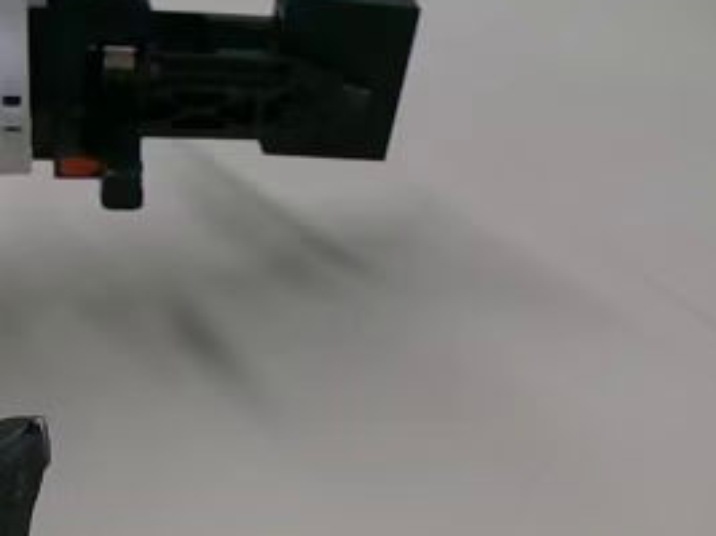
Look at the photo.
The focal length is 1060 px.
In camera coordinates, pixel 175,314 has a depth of 370 mm.
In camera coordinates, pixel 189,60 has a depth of 309 mm.
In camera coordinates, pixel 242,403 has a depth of 335 mm.
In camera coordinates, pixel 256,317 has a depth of 368 mm.
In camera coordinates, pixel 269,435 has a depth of 324 mm.
